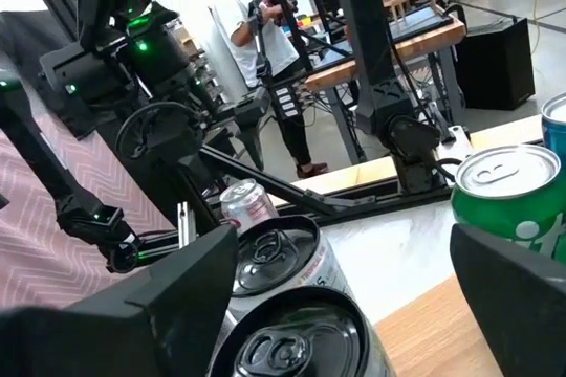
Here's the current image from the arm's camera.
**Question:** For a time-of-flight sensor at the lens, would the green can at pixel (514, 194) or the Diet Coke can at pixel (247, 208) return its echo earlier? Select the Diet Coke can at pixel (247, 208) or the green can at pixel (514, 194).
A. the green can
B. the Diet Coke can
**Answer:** A

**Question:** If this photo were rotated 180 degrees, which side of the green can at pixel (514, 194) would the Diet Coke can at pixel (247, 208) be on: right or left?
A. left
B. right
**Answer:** B

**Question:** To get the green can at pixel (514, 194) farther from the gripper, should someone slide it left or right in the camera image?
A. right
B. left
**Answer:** A

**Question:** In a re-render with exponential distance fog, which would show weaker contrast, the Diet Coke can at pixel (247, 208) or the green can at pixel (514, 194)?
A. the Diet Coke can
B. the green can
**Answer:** A

